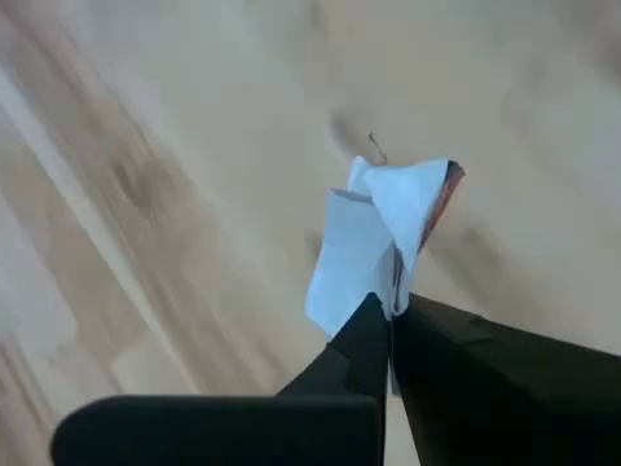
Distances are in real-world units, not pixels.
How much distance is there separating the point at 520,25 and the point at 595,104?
60mm

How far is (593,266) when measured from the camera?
0.207 m

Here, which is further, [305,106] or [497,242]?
[305,106]

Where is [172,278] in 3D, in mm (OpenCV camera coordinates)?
(-93, 31, 293)

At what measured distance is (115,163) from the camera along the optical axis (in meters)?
0.313

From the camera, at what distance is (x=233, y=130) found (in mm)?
282

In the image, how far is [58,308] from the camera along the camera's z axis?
0.325 m

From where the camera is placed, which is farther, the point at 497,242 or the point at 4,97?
the point at 4,97

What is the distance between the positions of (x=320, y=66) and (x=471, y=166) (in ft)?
0.369

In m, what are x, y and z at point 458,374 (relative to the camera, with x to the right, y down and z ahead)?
(0.024, 0.023, 0.065)

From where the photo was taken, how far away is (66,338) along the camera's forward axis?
32.2 cm

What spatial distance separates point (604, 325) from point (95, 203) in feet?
1.104

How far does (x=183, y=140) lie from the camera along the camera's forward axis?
0.965ft

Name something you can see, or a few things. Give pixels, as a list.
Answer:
- white crumpled paper scrap (377, 227)

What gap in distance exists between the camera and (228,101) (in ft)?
0.931

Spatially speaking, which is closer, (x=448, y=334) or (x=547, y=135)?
(x=448, y=334)

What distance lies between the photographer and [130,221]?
30.7 centimetres

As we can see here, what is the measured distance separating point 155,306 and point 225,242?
0.069 m
